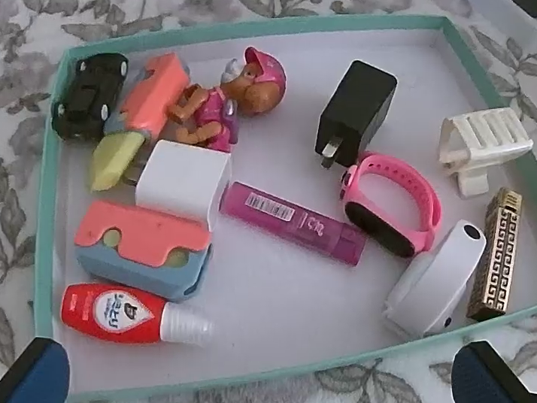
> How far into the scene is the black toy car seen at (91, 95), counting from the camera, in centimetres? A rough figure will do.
27 cm.
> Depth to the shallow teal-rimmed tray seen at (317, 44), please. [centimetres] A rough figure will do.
33 cm.
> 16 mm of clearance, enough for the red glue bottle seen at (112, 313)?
No.
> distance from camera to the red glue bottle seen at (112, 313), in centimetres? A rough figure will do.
21 cm.
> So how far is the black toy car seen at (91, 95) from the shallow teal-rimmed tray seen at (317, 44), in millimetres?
168 mm.
